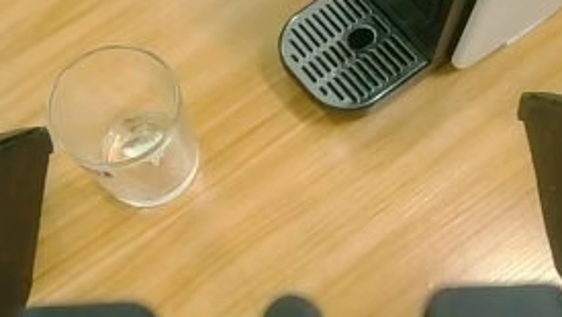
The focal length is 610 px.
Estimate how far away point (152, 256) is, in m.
0.378
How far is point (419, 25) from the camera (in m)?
0.374
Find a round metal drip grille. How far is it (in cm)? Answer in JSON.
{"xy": [340, 48], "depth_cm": 39.8}
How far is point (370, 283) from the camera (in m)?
0.368
